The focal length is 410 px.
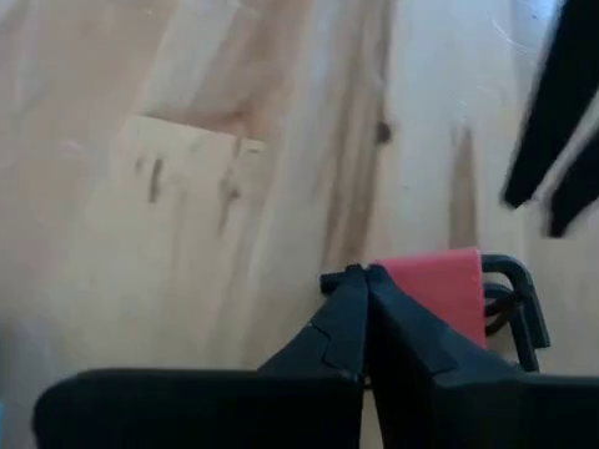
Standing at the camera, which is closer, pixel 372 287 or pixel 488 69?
pixel 372 287

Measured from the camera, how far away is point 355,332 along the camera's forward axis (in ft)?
0.238

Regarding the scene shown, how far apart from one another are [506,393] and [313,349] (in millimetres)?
35

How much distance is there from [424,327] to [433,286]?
1.46 inches

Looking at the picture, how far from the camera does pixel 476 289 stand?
0.349ft

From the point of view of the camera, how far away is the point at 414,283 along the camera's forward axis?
10.8 cm

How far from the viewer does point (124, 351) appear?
0.336ft

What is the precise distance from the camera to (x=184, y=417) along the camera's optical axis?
3.6 centimetres

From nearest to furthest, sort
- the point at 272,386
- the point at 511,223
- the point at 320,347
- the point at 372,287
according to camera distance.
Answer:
the point at 272,386, the point at 320,347, the point at 372,287, the point at 511,223

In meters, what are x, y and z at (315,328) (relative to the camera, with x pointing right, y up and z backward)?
(0.003, -0.019, -0.074)

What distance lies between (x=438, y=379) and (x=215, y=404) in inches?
1.37

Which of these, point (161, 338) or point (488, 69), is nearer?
point (161, 338)

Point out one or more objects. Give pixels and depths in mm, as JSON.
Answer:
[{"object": "case", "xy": [448, 289], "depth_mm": 107}]

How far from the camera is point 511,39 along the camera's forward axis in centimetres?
14.2

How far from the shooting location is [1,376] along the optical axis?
3.76 inches

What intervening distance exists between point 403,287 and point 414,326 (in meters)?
0.035

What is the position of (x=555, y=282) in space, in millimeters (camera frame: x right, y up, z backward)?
(74, -17, -111)

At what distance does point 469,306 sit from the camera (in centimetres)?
10.5
